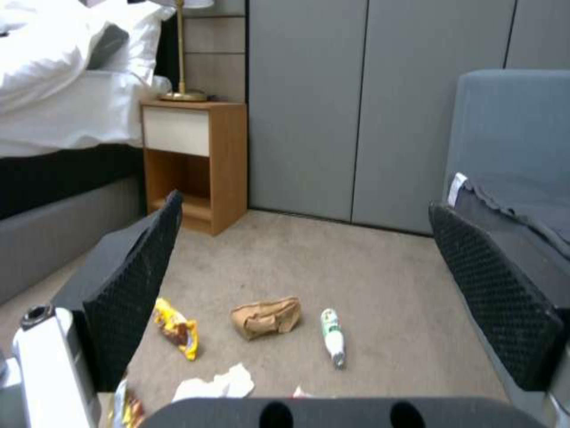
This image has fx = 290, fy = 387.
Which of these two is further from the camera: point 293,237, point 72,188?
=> point 293,237
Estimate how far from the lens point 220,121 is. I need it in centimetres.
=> 122.9
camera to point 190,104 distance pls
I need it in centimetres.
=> 118.0
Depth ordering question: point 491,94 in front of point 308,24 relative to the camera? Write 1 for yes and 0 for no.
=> 1
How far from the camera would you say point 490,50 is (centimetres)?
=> 116.6
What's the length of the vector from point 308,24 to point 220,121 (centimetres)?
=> 53.0
